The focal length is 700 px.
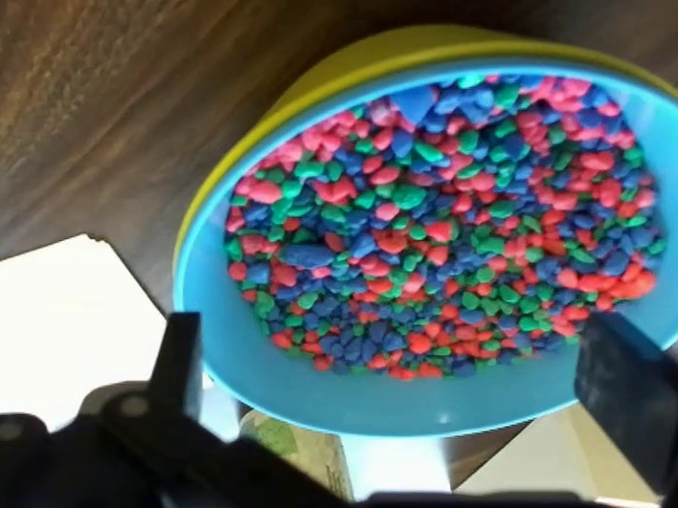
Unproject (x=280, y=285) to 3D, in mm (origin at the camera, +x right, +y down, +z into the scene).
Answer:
(-22, 12, 262)

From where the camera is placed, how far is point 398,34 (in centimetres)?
22.0

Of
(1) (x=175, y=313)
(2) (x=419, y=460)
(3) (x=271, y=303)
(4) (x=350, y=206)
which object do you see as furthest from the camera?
(2) (x=419, y=460)

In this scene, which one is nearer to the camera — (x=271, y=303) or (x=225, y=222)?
(x=225, y=222)

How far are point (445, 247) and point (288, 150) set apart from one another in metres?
0.076

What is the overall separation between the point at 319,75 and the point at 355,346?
118 mm

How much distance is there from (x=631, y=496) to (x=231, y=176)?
0.299 metres

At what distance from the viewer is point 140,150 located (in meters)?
0.265

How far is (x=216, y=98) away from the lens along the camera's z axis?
0.829 ft

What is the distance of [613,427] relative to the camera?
5.98 inches

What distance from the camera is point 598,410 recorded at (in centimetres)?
15.9

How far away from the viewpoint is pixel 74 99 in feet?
0.805

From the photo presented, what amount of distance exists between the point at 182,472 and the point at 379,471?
1.347 ft

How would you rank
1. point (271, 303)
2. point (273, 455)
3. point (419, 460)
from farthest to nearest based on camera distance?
point (419, 460) > point (271, 303) > point (273, 455)

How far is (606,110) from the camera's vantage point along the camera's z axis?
21.9cm

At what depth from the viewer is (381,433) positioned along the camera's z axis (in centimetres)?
29.2

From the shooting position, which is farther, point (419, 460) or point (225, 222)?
point (419, 460)

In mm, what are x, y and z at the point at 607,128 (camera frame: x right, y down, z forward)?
(81, -38, 228)

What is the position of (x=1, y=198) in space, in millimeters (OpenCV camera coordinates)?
(-138, -23, 274)

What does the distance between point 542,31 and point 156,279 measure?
0.622ft

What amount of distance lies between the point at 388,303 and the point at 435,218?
47mm

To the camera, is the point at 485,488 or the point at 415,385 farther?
the point at 485,488

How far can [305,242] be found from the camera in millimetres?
247
